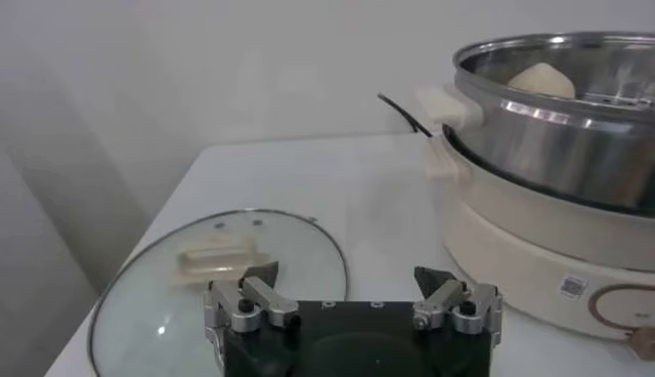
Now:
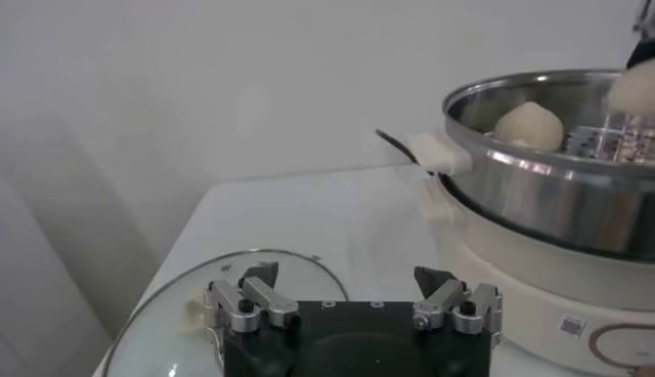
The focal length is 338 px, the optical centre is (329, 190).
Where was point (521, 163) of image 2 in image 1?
[536, 112]
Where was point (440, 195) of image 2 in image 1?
[445, 153]
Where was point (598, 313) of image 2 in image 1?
[600, 273]
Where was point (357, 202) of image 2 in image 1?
[356, 168]
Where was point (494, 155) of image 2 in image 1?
[508, 105]
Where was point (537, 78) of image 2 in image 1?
[552, 40]
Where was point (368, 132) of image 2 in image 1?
[370, 97]
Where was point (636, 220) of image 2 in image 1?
[654, 173]
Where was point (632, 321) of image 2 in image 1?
[635, 281]
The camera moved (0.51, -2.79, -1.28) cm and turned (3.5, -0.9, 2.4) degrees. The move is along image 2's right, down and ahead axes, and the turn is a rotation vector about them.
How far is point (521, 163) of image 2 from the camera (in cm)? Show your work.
Match in image 1: (536, 112)
Lens distortion: small
Corrected for the turn = (536, 112) rotated by (-3.5, 0.9, -2.4) degrees = (538, 124)
Shift in y = 124 - 163 = -39 px
Pixels from centre = 124 - 190 = -66 px
Depth = (focal length * move down - pixels from centre * move ahead) / shift = (338 * (-2.79) - (-66) * (-1.28)) / (-39) = (-943.02 - 84.48) / (-39) = -1027.5 / (-39) = 26.3 cm
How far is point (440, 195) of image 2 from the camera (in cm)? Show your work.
Match in image 1: (445, 153)
Lens distortion: small
Corrected for the turn = (445, 153) rotated by (-3.5, 0.9, -2.4) degrees = (449, 169)
Shift in y = 169 - 195 = -26 px
Pixels from centre = 169 - 190 = -21 px
Depth = (focal length * move down - pixels from centre * move ahead) / shift = (338 * (-2.79) - (-21) * (-1.28)) / (-26) = (-943.02 - 26.88) / (-26) = -969.9 / (-26) = 37.3 cm
